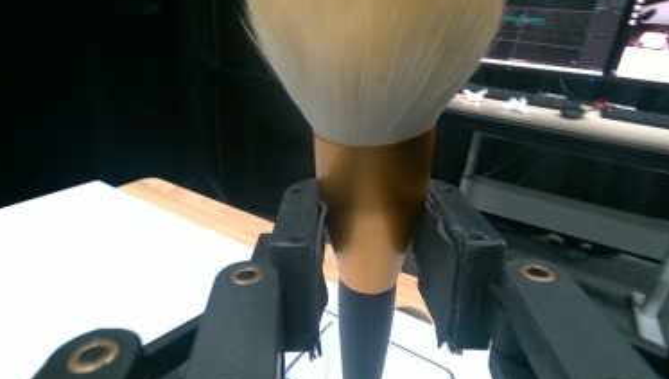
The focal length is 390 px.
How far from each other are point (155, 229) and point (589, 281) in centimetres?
189.1

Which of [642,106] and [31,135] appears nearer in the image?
[31,135]

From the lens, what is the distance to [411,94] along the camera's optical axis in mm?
74

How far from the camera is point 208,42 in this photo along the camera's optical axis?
4.664 ft

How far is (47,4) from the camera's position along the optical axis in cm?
108.3

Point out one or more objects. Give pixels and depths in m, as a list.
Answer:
- ferrule (372, 207): 0.091 m

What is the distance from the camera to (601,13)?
128.3 cm

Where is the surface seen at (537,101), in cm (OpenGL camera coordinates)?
(69.3, 30.0, -132.0)

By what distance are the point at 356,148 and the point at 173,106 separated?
1552mm

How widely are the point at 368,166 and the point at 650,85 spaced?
1.644m

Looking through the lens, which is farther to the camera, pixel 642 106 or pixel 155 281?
pixel 642 106

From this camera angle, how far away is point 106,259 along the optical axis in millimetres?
461

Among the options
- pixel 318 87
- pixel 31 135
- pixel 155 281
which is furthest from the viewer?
pixel 31 135

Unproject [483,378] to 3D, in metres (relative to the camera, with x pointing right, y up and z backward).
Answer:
(0.135, -0.171, -0.352)

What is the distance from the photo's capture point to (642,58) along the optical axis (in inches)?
50.00

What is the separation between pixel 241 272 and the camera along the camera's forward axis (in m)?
0.072

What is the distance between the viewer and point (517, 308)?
6.4 cm

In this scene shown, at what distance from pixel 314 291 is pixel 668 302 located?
7.235 ft
